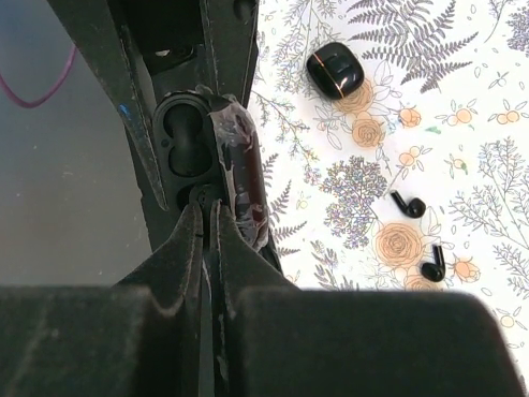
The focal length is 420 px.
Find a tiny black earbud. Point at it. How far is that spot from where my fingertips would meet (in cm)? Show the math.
Where the fingertips would meet: at (208, 213), depth ≈ 14.9 cm
Tiny black earbud: at (416, 208), depth ≈ 36.5 cm
Ahead = object depth − fingertip depth = 36.5 − 14.9 = 21.6 cm
Right of the fingertips ≈ 17.9 cm
Down from the fingertips ≈ 2.4 cm
Total distance = √(ahead² + right² + down²) = √(21.6² + 17.9² + 2.4²) = 28.2 cm
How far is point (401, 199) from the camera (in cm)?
37.3
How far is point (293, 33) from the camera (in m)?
0.44
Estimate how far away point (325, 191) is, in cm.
40.2
